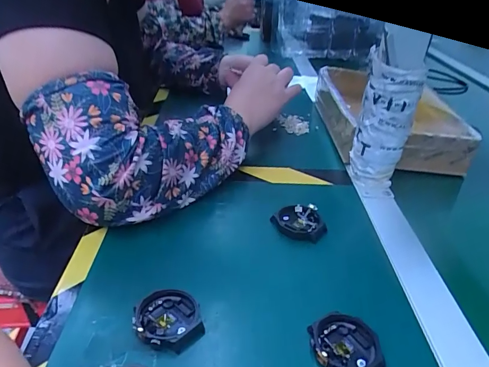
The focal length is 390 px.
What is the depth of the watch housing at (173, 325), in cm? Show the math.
Edges: (132, 323), (203, 323)
Actual size ≈ 5.6 cm
Apparent size = 203 − 132 = 71 px
Depth = focal length × actual size / apparent size = 390 × 5.6 / 71 = 30.8 cm
